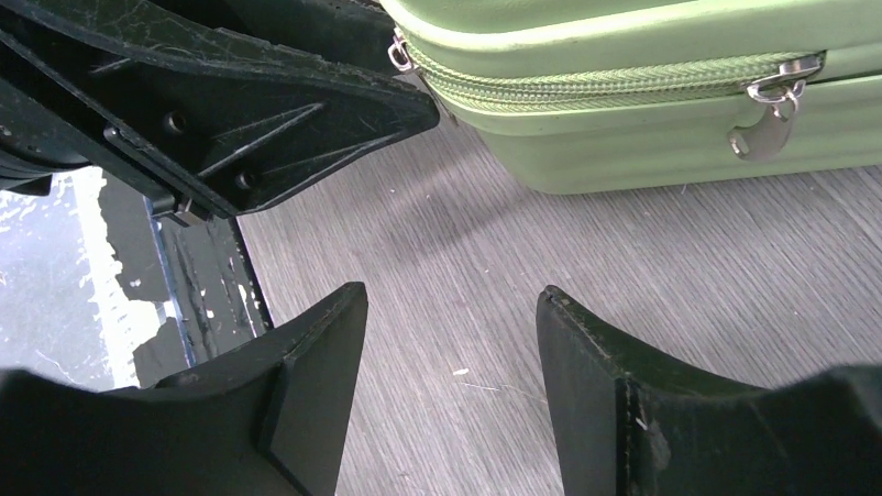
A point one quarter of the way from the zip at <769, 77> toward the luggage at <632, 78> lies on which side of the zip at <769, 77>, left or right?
left
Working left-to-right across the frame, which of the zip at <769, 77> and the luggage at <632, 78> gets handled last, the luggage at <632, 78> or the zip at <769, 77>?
the zip
